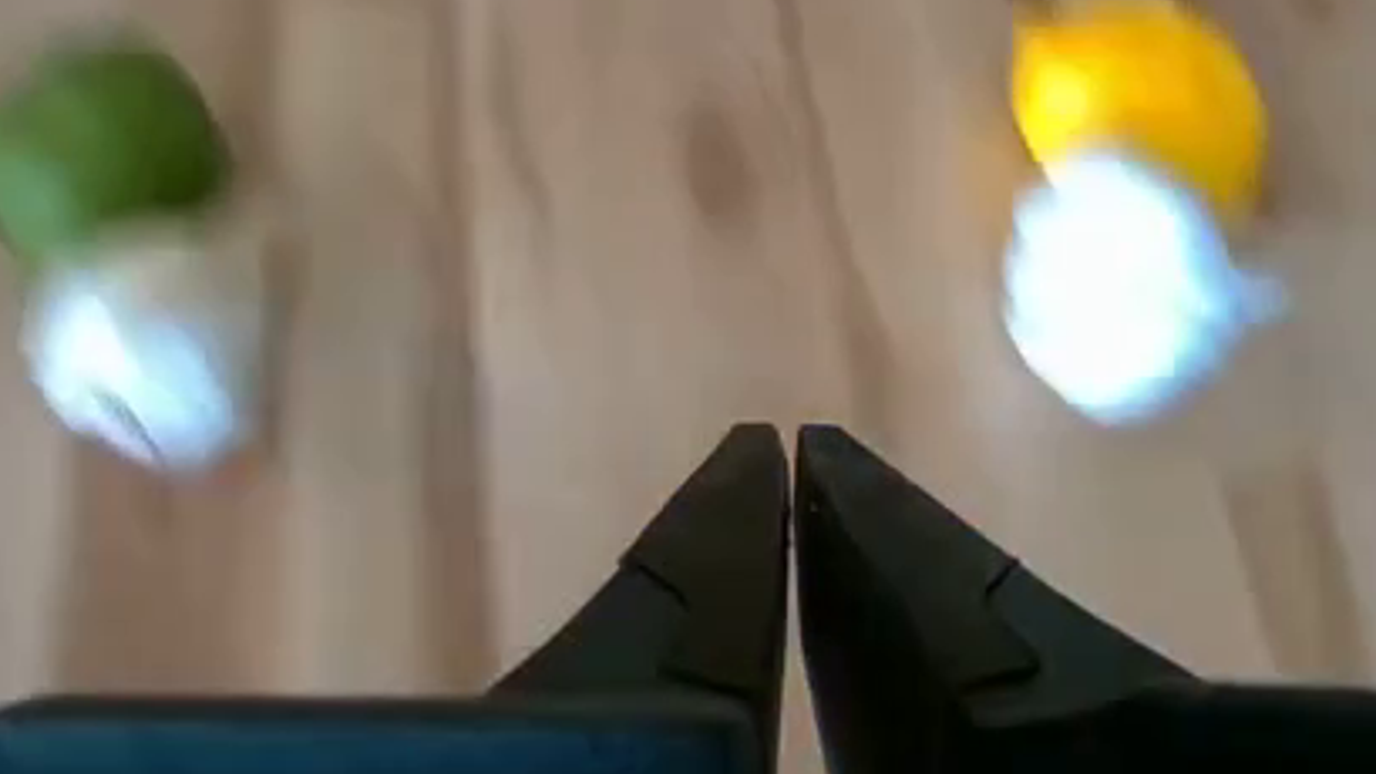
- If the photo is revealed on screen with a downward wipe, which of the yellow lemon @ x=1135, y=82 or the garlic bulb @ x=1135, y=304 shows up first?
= the yellow lemon
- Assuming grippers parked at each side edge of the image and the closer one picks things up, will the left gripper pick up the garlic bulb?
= no
